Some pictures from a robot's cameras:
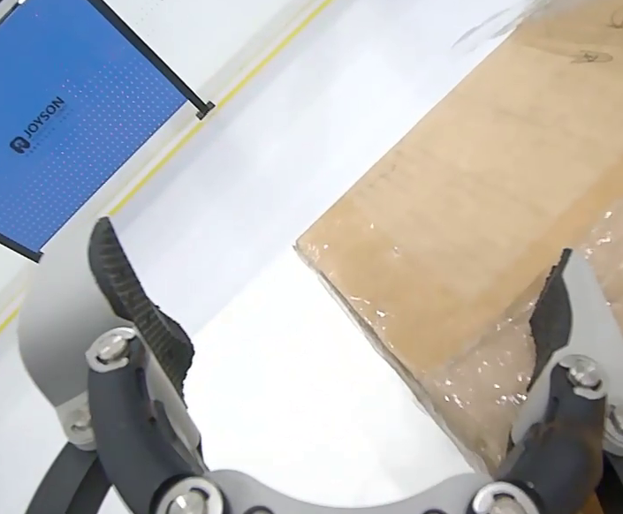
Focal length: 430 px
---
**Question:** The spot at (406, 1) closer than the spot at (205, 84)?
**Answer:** yep

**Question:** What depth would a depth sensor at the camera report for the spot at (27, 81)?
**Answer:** around 228 centimetres

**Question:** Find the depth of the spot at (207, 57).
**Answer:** around 261 centimetres

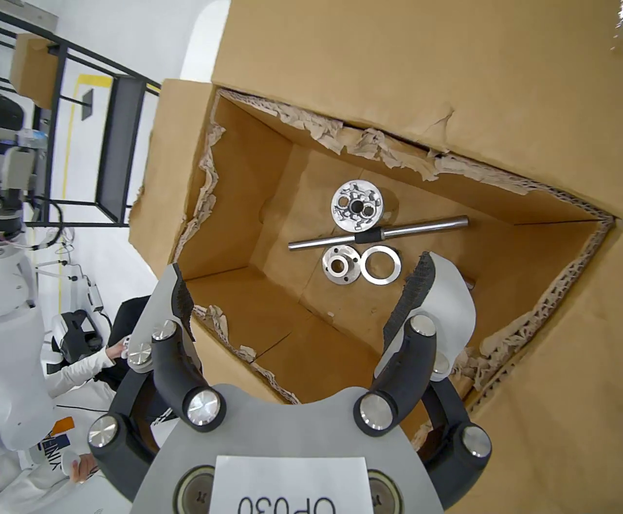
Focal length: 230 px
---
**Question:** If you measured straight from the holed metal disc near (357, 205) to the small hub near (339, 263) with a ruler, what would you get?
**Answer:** around 10 centimetres

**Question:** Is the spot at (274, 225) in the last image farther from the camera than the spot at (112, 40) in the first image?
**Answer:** nope

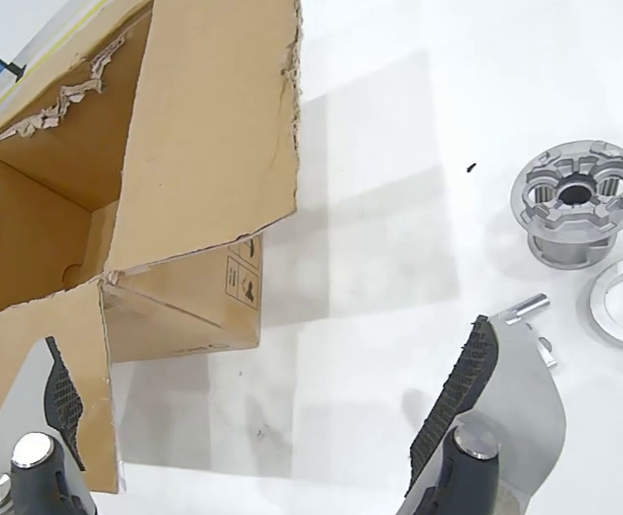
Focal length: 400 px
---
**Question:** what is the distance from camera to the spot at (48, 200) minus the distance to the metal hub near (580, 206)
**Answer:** around 28 centimetres

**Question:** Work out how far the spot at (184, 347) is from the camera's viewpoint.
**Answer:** around 35 centimetres

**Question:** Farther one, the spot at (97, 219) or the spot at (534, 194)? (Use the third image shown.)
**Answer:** the spot at (97, 219)

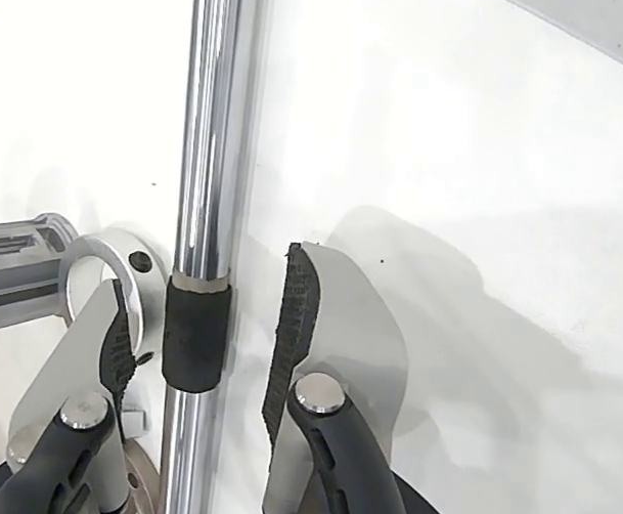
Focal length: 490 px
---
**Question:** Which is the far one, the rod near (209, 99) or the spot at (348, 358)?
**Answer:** the rod near (209, 99)

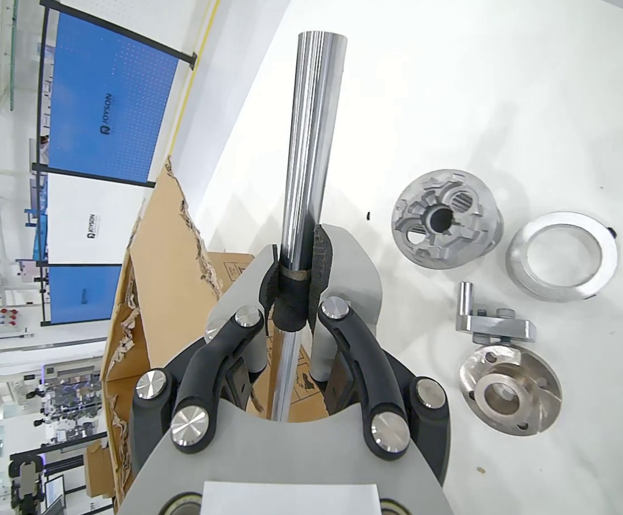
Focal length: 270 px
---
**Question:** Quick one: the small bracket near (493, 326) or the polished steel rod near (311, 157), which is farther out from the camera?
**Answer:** the small bracket

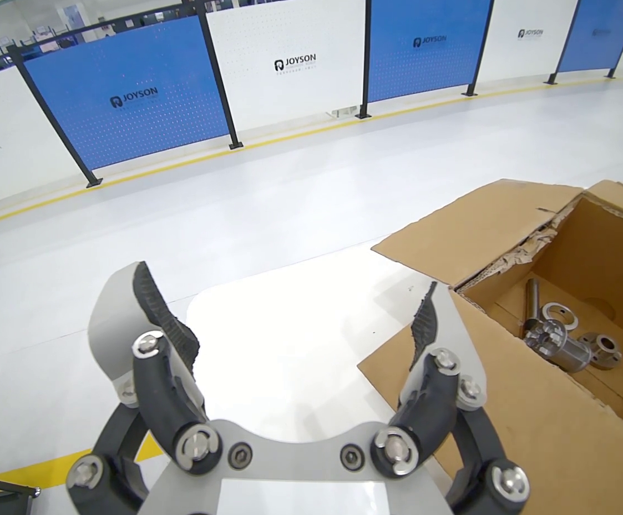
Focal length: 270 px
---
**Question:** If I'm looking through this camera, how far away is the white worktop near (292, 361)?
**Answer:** around 99 centimetres

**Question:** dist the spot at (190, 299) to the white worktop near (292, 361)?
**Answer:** around 64 centimetres

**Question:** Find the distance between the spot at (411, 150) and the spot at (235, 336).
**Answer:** around 217 centimetres

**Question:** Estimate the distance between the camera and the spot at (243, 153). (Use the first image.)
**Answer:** around 214 centimetres

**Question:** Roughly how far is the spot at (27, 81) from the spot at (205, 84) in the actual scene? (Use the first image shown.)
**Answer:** around 97 centimetres

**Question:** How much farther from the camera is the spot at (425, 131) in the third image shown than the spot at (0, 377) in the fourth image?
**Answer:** 10 centimetres

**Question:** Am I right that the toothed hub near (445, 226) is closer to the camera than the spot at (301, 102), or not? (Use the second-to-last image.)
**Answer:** nope

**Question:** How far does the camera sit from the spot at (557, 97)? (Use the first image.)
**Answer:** around 12 centimetres

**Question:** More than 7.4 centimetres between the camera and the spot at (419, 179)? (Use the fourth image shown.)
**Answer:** yep

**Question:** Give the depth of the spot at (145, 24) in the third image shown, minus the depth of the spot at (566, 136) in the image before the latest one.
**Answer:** 16 centimetres

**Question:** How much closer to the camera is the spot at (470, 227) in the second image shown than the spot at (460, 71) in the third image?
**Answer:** 10 centimetres

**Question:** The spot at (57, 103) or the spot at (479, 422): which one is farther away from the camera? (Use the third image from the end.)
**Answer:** the spot at (57, 103)

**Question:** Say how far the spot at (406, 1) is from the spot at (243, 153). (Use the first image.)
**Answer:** around 115 centimetres

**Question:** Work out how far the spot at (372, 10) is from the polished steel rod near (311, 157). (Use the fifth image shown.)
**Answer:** around 26 centimetres

